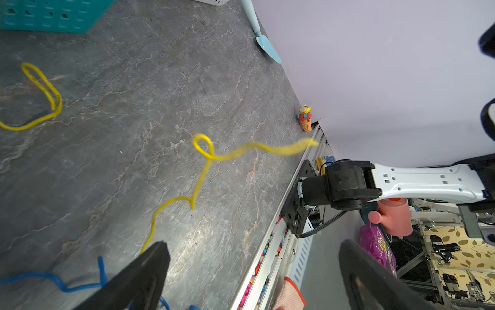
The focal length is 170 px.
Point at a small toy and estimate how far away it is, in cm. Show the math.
Location: (304, 120)
Opposite edges: (304, 105), (304, 131)
Span in pixels = 131 - 105 = 26 px
True span ≈ 7.2 cm
Depth = focal length * true span / span in pixels = 170 * 7.2 / 26 = 47.1 cm
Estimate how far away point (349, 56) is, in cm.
51.2
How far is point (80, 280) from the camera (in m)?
0.141
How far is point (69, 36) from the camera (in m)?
0.177
